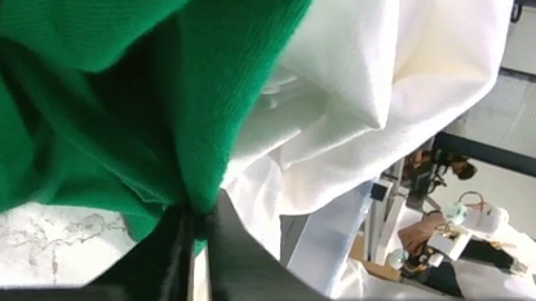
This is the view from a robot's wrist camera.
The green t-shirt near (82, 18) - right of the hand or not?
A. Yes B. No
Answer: B. No
